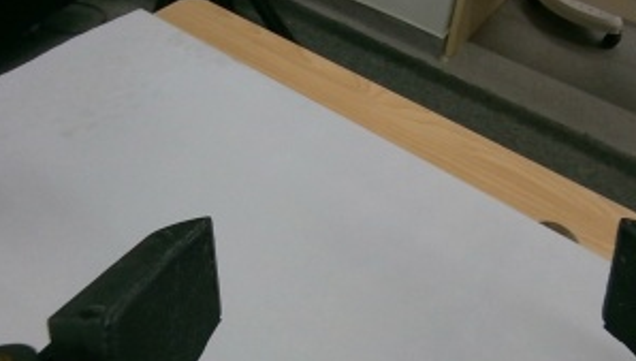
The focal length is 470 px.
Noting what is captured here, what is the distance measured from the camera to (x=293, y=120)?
473mm

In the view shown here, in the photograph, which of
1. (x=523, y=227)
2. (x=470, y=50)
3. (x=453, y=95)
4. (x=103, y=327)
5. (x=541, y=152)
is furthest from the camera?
(x=470, y=50)

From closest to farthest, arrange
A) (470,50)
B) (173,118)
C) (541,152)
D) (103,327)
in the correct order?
(103,327) < (173,118) < (541,152) < (470,50)

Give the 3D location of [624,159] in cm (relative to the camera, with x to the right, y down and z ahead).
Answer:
(90.0, -6.5, 127.2)

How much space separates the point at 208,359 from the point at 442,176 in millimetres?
252

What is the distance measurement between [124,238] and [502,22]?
1.70m

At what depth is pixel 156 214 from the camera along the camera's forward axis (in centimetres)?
40.1

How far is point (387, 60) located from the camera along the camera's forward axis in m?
1.56

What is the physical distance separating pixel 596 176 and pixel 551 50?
58.7 centimetres

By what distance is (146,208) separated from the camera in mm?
405

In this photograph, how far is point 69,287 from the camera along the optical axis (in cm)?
35.9

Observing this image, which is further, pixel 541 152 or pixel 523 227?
pixel 541 152

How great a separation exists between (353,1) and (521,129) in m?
0.73

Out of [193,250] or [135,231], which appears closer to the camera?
[193,250]

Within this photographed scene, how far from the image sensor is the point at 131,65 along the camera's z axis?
52.6cm

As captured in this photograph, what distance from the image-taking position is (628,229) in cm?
8.3

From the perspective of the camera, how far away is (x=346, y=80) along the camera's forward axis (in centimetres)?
54.4

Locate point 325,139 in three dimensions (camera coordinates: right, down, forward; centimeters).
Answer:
(0.9, -3.9, 45.5)

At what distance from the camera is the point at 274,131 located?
462 mm

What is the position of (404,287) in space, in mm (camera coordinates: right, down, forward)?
(68, 83, 352)

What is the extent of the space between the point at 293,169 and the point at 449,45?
1.27m

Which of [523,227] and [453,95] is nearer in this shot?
[523,227]

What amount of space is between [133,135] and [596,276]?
0.43 metres
